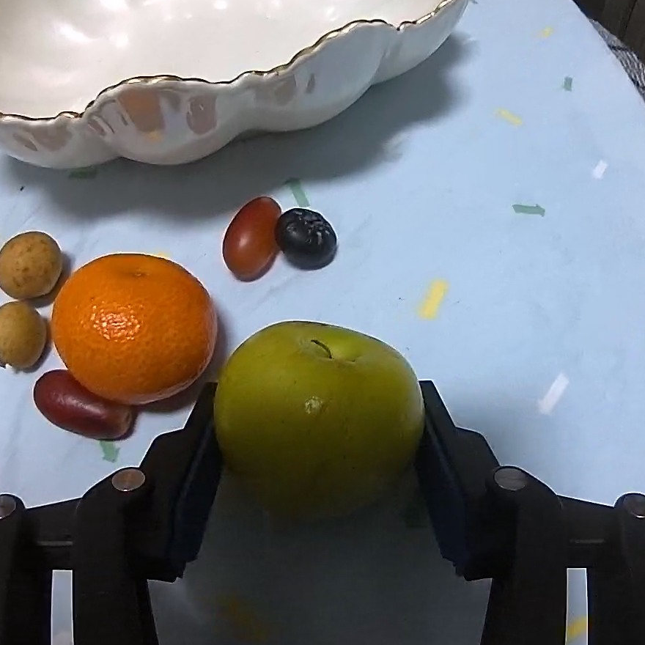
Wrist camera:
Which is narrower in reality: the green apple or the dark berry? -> The dark berry
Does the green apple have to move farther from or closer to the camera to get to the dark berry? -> Farther
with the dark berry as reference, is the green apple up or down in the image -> Down
